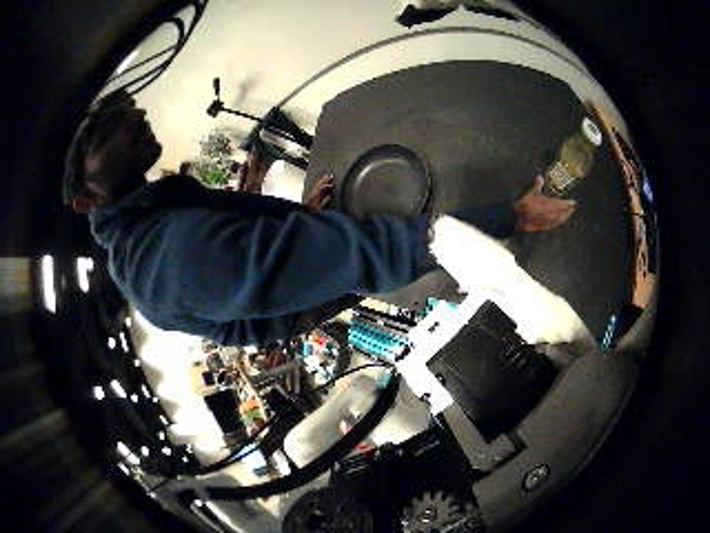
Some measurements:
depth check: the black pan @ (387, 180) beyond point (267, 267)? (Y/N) Y
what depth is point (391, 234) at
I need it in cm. 22 cm.
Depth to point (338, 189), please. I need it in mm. It's roughly 584 mm from the lens.
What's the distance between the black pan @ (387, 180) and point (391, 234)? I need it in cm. My estimate is 32 cm.
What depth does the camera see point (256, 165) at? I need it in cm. 110 cm or so.
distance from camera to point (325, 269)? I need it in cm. Somewhere near 19 cm.
